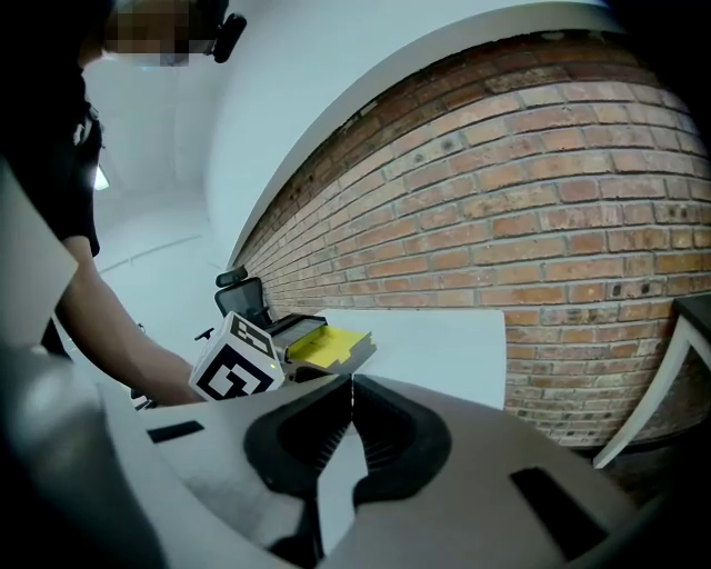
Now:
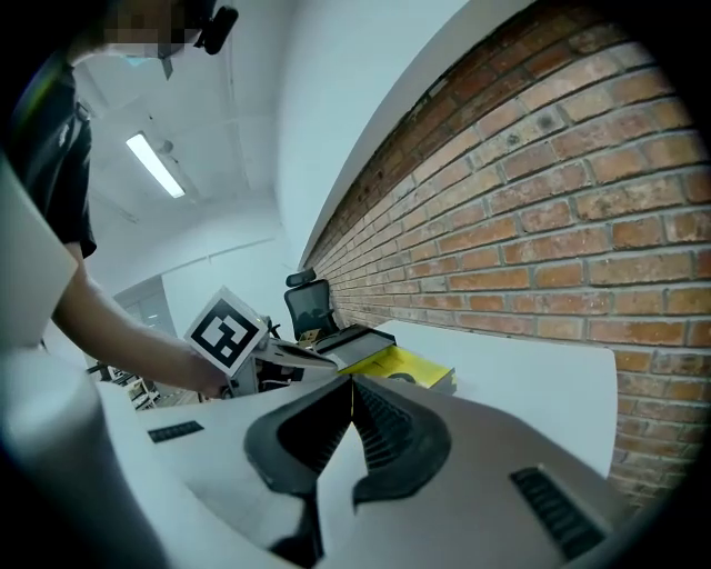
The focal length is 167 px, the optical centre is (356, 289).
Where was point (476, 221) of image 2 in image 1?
[386, 221]
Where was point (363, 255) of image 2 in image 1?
[295, 250]
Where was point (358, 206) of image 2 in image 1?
[289, 204]
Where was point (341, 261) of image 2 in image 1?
[273, 258]
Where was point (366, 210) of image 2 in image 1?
[297, 209]
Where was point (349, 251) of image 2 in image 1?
[281, 247]
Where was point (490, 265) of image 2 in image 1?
[398, 255]
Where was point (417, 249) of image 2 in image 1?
[341, 244]
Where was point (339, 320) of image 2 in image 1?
[274, 316]
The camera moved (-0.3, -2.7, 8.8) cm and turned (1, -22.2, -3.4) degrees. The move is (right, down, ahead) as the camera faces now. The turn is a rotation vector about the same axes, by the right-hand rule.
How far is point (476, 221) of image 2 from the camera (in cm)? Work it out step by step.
Match in image 1: (386, 221)
Lens distortion: too large to triangulate
Depth by eye ≈ 34.9 cm
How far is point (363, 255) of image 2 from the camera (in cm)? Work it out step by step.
Match in image 1: (295, 250)
Lens distortion: small
Without the rotation = (295, 250) rotated by (-1, 22.2, 3.4) degrees = (364, 254)
Parallax in x = 364 - 363 = 1 px, too small to triangulate
Depth by eye ≈ 90.1 cm
